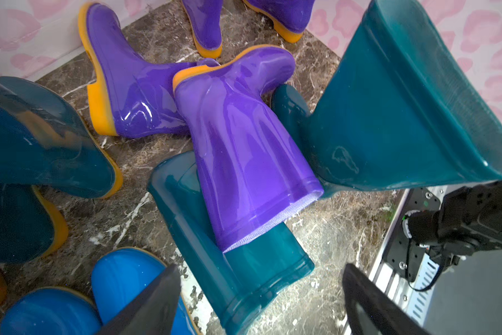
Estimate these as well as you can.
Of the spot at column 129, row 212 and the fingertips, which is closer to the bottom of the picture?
the fingertips
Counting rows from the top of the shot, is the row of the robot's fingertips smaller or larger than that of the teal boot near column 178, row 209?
larger
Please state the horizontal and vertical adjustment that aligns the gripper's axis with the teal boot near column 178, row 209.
97 mm left, 55 mm down
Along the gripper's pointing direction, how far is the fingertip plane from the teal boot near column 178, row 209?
117 mm
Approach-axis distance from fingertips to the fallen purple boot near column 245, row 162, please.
150 mm
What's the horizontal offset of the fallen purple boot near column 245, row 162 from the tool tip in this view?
18 mm left
